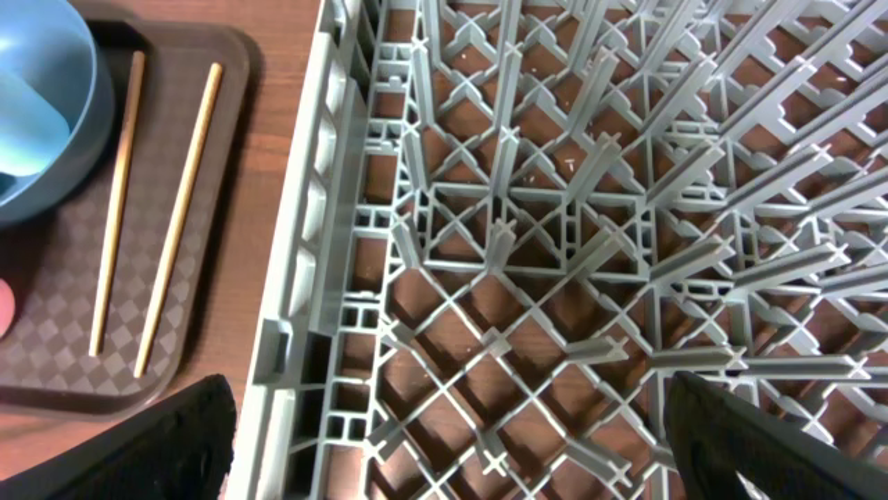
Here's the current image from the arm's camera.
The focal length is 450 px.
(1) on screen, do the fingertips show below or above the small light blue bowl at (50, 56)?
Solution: below
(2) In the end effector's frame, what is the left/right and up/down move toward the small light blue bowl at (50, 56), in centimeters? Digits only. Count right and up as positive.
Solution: -31.1, 6.2
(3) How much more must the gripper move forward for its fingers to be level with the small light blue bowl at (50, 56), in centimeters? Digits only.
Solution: 31.1
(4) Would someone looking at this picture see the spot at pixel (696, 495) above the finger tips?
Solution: no
